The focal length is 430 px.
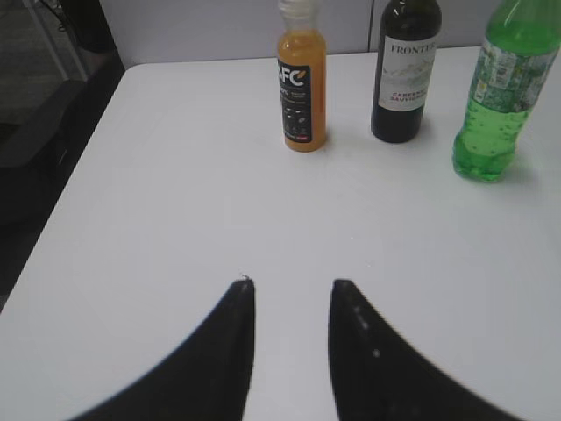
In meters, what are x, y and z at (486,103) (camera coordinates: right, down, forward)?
(0.188, -0.088, 0.401)

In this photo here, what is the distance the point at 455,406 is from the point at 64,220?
484mm

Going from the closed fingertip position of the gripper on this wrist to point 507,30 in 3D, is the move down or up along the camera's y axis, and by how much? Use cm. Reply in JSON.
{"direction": "up", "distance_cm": 16.8}

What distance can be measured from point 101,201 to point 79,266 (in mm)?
88

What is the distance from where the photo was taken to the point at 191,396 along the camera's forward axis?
6.6 cm

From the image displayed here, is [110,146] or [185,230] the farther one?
[110,146]

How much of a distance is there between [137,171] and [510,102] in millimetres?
405

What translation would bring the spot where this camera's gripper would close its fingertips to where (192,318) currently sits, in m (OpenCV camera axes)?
(-0.083, 0.075, 0.264)

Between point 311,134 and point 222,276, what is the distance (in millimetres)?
204

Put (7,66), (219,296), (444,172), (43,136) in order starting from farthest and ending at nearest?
(7,66) > (43,136) > (444,172) > (219,296)

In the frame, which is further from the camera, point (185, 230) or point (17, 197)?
point (17, 197)

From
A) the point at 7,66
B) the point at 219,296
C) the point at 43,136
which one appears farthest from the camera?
the point at 7,66

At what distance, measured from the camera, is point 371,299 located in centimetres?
38.9

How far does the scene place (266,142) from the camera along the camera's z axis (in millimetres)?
548

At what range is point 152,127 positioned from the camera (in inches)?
22.84

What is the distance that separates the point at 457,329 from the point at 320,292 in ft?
0.390

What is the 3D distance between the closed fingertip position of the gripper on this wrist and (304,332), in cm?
26.3

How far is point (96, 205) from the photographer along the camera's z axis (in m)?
0.484

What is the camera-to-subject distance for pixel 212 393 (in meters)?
0.067

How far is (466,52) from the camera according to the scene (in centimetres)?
68.0

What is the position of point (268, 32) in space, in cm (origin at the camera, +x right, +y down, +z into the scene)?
(-2.2, -25.5, 66.2)

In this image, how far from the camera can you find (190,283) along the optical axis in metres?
0.408

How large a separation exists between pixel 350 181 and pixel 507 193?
168mm

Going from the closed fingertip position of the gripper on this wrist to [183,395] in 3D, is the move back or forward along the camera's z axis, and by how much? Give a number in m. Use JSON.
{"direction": "back", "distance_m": 0.054}

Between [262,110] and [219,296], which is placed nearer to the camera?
[219,296]

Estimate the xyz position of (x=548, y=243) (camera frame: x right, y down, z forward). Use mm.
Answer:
(257, 44, 422)

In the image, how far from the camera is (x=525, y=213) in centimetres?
44.9
